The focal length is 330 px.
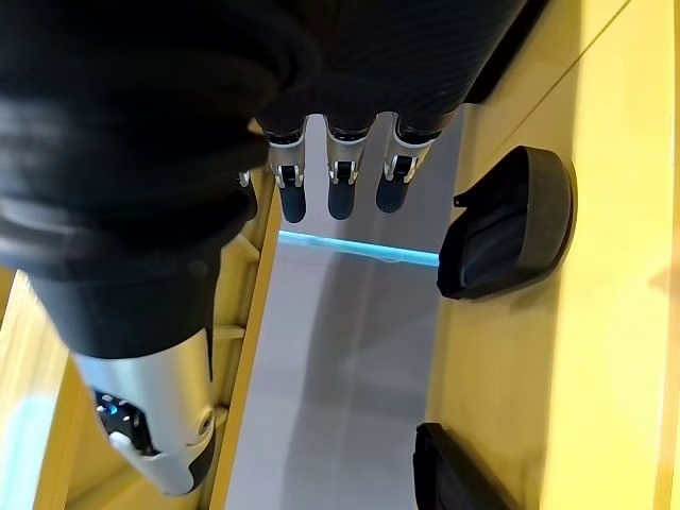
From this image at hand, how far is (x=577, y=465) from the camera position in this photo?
20.3cm

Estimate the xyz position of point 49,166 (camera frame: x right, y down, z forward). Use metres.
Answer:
(-0.039, -0.015, 0.048)

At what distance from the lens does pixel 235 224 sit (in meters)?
0.064

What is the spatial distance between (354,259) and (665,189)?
0.687 meters

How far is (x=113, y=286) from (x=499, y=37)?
3.62 inches

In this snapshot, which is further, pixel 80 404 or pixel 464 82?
pixel 80 404

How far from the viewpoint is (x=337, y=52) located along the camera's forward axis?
2.90 inches

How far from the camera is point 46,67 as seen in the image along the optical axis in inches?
1.61

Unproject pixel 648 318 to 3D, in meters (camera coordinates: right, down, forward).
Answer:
(0.166, 0.024, 0.170)

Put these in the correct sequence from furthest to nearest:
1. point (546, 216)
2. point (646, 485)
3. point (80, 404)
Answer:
point (546, 216)
point (80, 404)
point (646, 485)

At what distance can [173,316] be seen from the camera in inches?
2.59

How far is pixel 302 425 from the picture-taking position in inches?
31.93

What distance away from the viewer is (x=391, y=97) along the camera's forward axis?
0.087 metres

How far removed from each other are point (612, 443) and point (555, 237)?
0.459ft

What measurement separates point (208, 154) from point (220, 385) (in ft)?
1.725

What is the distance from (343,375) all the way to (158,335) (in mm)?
796

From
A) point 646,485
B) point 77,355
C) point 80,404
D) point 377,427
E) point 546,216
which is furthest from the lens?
point 377,427

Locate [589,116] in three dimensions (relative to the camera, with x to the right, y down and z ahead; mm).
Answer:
(200, -117, 252)

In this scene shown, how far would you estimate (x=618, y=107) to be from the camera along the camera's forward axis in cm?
21.7

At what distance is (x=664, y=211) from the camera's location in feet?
0.558

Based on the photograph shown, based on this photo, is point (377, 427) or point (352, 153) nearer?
point (352, 153)
